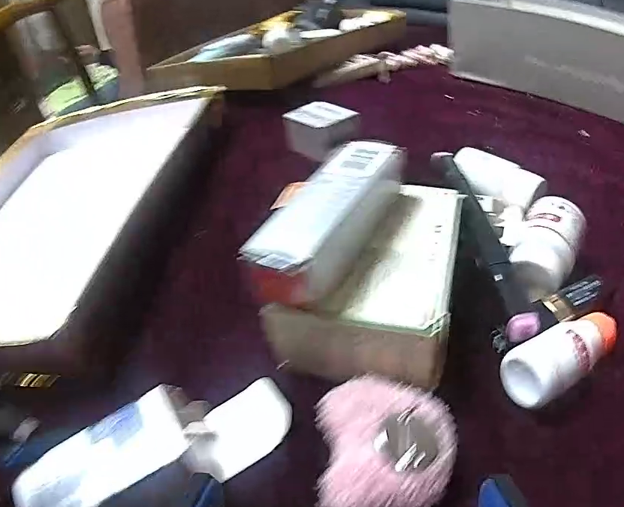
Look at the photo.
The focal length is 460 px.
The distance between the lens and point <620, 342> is 19.5 cm.
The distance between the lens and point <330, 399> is 16.9 cm.
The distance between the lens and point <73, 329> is 20.5 cm.
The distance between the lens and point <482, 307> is 22.5 cm.
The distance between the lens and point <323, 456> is 17.3 cm.
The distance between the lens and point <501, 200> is 27.4 cm.
